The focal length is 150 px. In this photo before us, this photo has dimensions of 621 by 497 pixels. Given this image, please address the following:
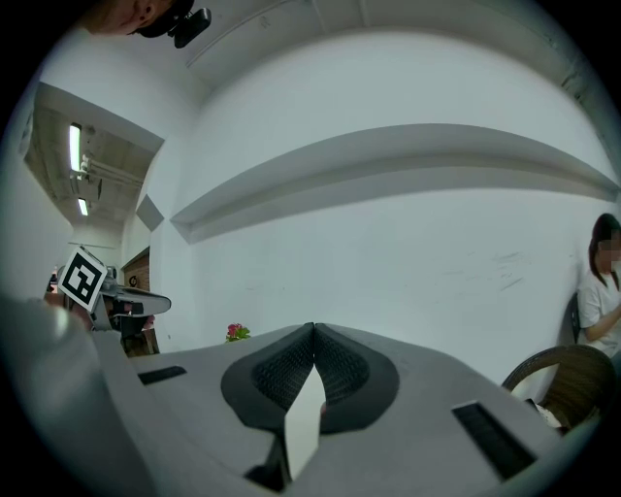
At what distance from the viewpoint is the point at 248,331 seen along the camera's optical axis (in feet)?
1.788

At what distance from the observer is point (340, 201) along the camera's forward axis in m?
0.518

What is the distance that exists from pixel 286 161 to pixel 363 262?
1.438 ft

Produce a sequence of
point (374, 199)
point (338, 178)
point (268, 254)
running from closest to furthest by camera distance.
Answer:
point (374, 199) < point (338, 178) < point (268, 254)

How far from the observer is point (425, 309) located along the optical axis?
0.387 m

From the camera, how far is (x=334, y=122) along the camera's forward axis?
0.373 meters

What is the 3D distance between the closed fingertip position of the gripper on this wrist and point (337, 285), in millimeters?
403

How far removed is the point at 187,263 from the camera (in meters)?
0.817

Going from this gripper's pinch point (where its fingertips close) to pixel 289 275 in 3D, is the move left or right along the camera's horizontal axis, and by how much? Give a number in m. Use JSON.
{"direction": "left", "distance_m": 0.080}

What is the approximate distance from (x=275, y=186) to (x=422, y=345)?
2.774ft

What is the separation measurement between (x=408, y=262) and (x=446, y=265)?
13.7cm

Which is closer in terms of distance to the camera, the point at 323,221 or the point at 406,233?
the point at 406,233

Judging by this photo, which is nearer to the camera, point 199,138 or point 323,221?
point 323,221

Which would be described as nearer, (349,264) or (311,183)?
(349,264)

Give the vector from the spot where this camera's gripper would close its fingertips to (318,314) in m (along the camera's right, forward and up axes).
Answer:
(0.030, 0.397, -0.180)

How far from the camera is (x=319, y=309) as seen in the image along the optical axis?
50.4 centimetres

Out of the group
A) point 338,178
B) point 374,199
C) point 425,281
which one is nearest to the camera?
point 425,281

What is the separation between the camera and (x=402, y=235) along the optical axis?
437 mm

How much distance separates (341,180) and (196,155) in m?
0.898

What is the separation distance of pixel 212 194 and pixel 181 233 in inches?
19.46

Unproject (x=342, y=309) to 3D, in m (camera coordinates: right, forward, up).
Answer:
(0.102, 0.478, -0.202)

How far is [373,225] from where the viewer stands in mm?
472

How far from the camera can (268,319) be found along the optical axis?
0.571m

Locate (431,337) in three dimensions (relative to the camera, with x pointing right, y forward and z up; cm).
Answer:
(39.7, 36.6, -29.0)

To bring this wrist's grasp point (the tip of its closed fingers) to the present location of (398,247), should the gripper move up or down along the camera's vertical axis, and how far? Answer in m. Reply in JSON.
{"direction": "up", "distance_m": 0.064}

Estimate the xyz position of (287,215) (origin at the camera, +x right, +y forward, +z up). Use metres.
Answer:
(-0.100, 0.585, 0.141)

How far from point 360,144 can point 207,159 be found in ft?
2.471
